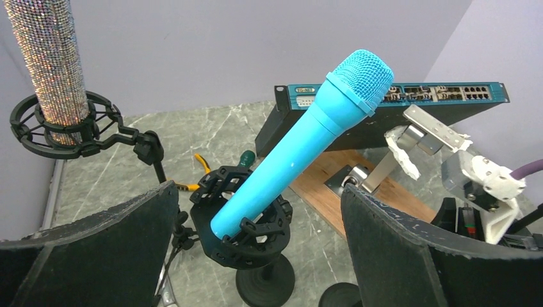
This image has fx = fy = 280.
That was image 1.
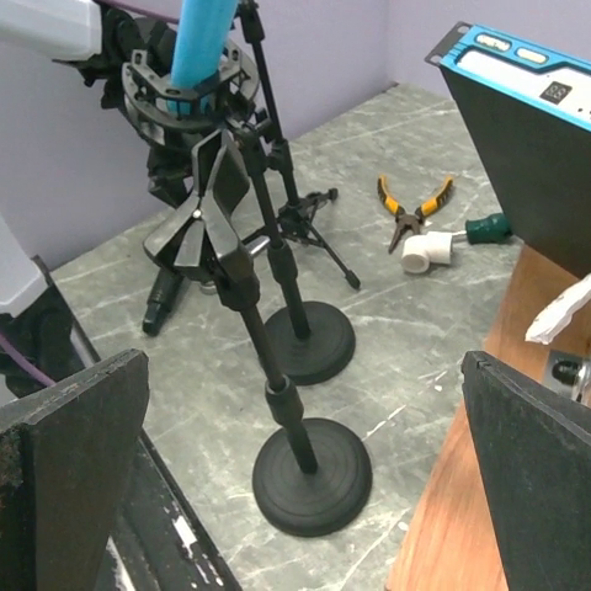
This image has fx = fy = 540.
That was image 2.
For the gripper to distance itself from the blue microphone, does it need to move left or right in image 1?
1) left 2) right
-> 1)
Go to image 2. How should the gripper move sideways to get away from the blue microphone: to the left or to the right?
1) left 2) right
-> 2)
